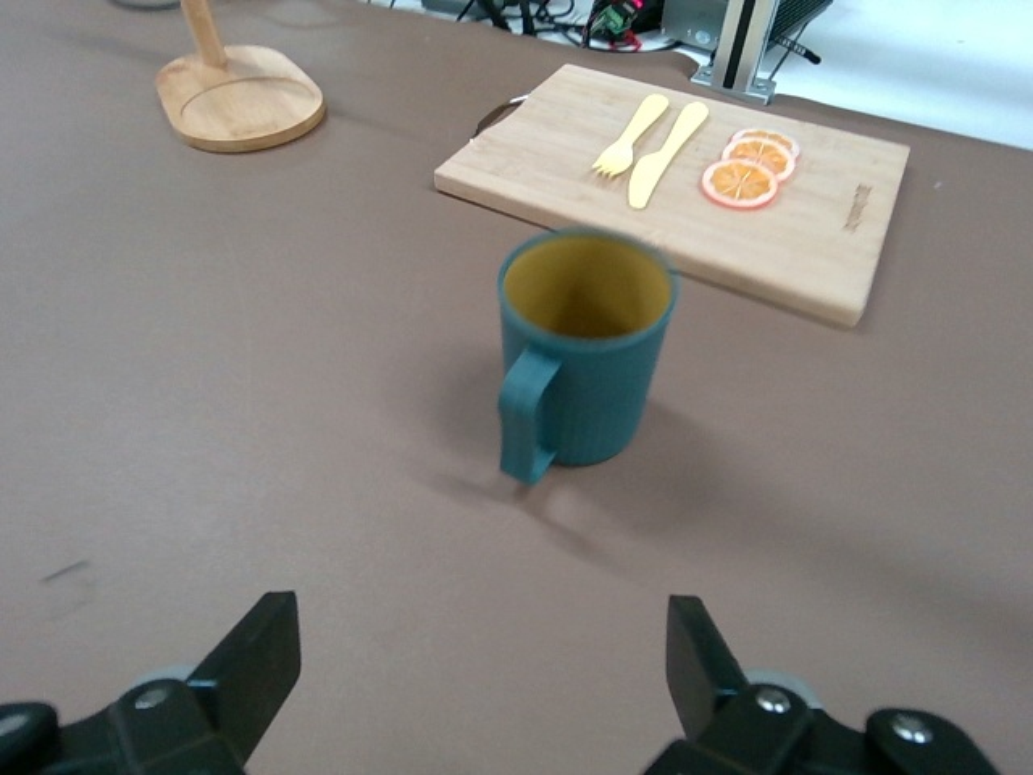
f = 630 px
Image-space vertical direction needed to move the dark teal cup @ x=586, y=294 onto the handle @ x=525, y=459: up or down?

down

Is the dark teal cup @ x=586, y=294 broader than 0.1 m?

Nope.

